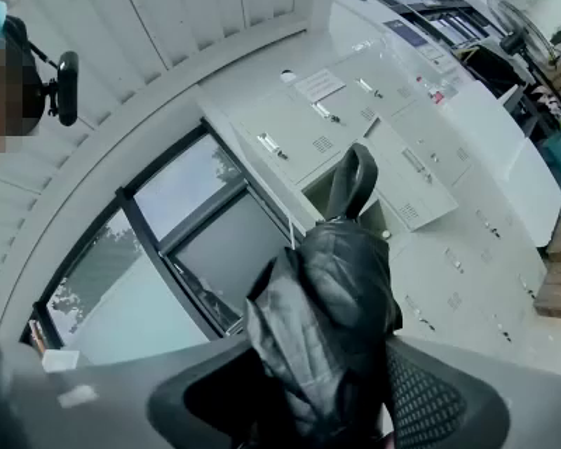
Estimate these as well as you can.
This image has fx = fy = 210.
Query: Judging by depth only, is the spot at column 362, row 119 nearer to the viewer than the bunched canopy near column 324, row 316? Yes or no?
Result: No.
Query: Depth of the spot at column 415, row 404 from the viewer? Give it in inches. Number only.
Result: 2.0
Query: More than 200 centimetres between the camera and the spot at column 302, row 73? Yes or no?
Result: No.
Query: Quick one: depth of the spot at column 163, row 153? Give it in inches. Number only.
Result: 63.8
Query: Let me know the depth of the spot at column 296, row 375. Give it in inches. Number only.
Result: 2.7
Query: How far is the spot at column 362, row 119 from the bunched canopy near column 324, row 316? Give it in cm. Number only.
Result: 95.6
